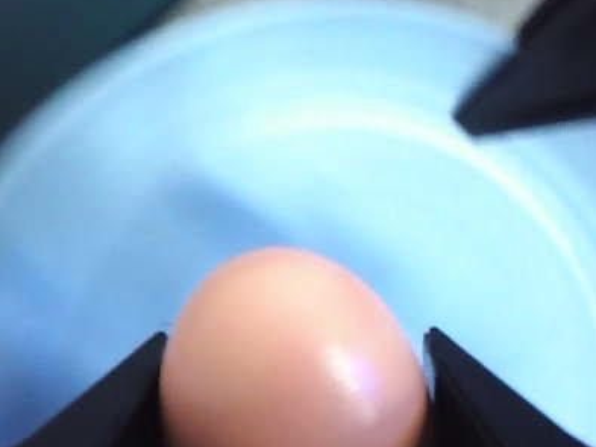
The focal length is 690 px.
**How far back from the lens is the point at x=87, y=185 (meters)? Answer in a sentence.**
From the lens, the point at x=87, y=185 is about 0.200 m away.

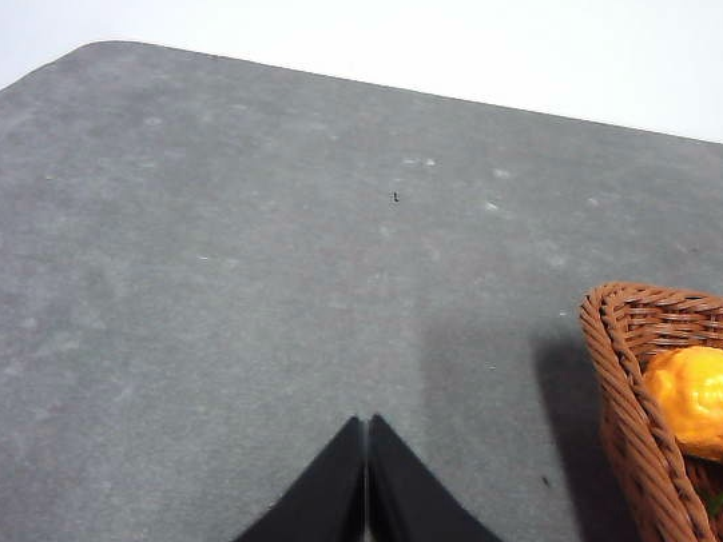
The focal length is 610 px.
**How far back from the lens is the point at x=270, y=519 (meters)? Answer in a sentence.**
From the lens, the point at x=270, y=519 is about 0.085 m away.

